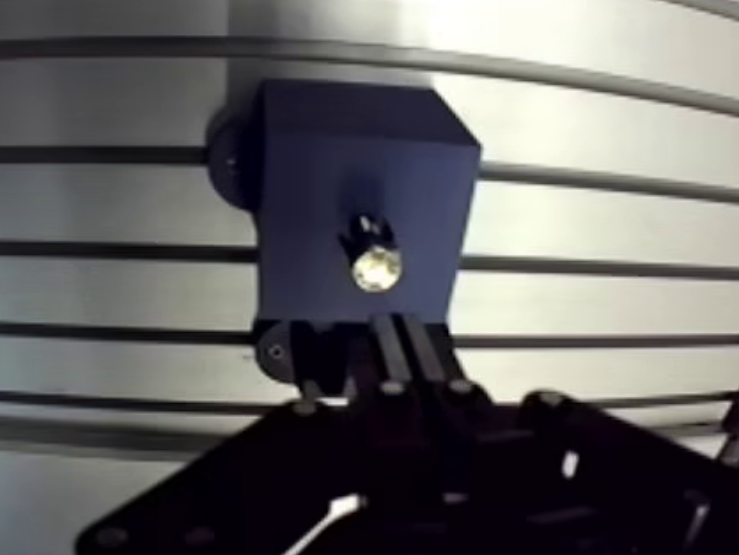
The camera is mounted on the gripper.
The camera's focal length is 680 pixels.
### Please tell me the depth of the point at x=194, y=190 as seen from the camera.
About 29.8 cm.

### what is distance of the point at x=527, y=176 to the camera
About 32.5 cm.

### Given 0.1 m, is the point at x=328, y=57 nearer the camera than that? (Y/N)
N.

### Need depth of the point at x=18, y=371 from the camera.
About 33.7 cm.

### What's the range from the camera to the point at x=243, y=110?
About 28.1 cm.

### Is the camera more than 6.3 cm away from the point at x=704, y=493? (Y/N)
Y.

